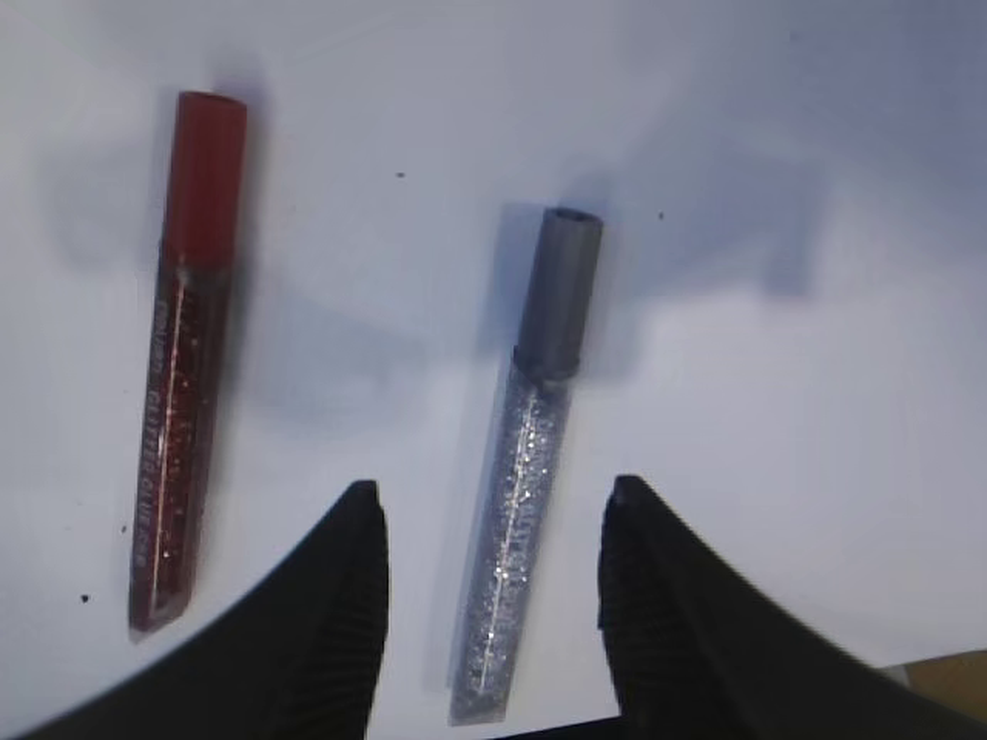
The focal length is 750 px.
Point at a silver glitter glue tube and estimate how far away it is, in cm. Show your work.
Position in the image: (528, 464)
Opposite edges: (491, 462), (554, 476)
Span in pixels = sqrt((554 - 491)**2 + (476 - 462)**2) = 65 px
Physical span ~ 1.4 cm
Distance = focal length * physical span / span in pixels = 750 * 1.4 / 65 = 16.2 cm
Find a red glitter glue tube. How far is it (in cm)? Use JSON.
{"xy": [187, 355], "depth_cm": 15.9}
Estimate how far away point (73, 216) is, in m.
0.163
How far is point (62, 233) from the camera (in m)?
0.165
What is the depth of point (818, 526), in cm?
17.1
